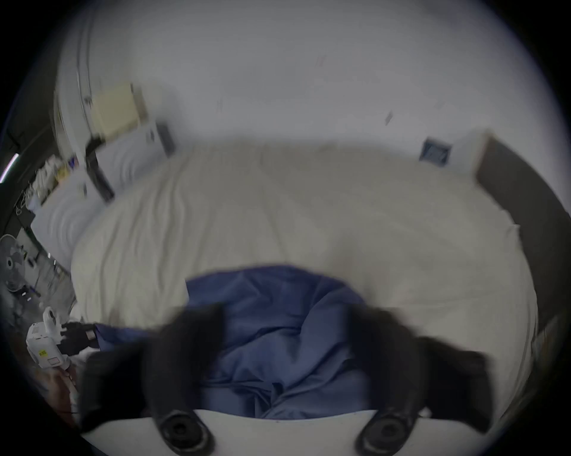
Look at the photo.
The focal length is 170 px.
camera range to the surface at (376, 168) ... 49.8 centimetres
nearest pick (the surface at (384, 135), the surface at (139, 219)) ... the surface at (139, 219)
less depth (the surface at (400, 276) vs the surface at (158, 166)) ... the surface at (400, 276)
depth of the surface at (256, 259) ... 30.9 centimetres
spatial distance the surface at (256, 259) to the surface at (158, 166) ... 82.8 centimetres
